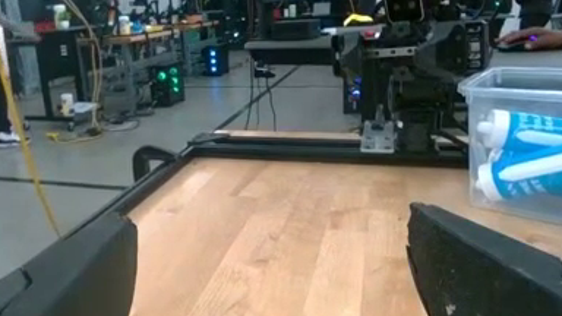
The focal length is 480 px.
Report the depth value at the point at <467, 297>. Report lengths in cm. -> Maybe 8.8 cm.
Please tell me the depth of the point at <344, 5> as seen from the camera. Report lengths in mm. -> Estimated at 1639 mm.
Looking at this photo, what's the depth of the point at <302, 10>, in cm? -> Looks like 143.2 cm.
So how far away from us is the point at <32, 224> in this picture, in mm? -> I'd say 2512 mm.
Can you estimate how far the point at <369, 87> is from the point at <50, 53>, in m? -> That's roughly 4.464 m.
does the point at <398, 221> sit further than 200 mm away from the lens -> Yes.
